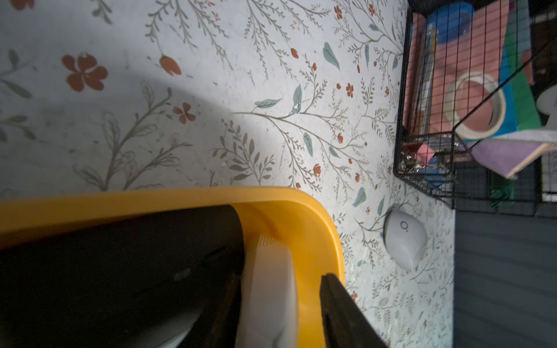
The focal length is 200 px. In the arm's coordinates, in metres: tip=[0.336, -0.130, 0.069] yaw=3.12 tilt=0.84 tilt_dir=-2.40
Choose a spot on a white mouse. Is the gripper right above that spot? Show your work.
White mouse: at (405, 230)
Where the gripper would land: (246, 265)
Offset right in the image ≈ 0.258 m
Offset up in the image ≈ -0.014 m, ignoring height (the point only appears above the landing spot because of the viewpoint)
Image right, in the arm's axes = (cos(yaw), sin(yaw)) = (cos(3.12), sin(3.12)) = (-1.000, 0.022)
Image up, in the arm's axes = (-sin(yaw), cos(yaw)) = (-0.022, -1.000)
Move = offset right × image right + offset up × image up = 0.258 × (-1.000, 0.022) + (-0.014) × (-0.022, -1.000) = (-0.258, 0.020) m
Target = tip + move = (0.336, -0.130) + (-0.258, 0.020) = (0.078, -0.110) m
Length of the move = √((-0.258)² + 0.020²) = 0.259 m
Lined up (within 0.02 m)? 0.259 ≥ 0.02, so no
